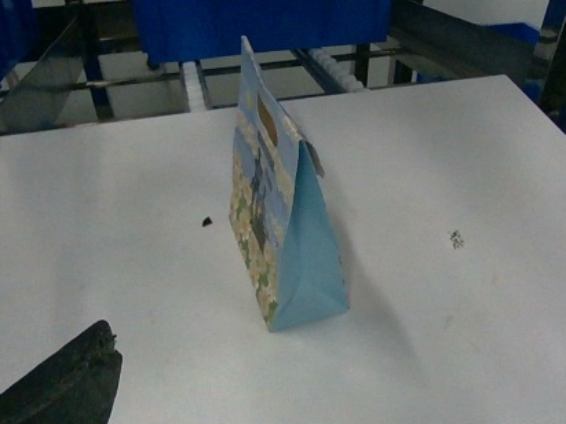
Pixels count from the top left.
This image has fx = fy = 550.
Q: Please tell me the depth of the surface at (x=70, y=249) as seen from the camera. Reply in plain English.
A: From where the picture was taken, the surface at (x=70, y=249) is about 43.4 centimeters away.
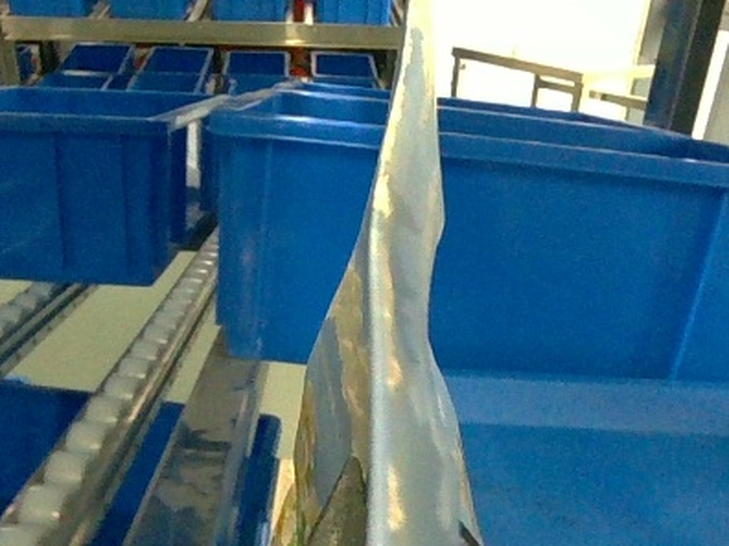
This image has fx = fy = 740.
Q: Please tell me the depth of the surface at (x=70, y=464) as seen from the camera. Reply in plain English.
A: From where the picture was taken, the surface at (x=70, y=464) is about 40.8 centimeters away.
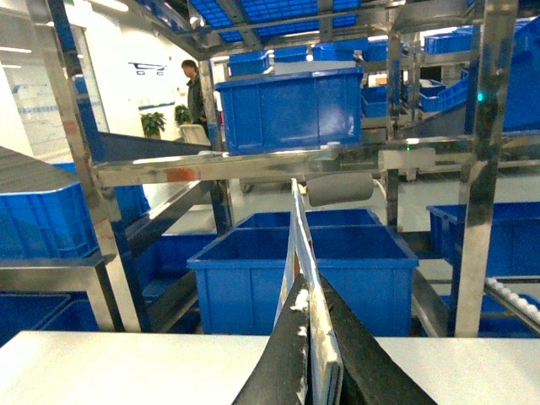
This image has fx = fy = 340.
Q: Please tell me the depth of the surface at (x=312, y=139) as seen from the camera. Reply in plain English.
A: From where the picture was taken, the surface at (x=312, y=139) is about 80.3 centimeters away.
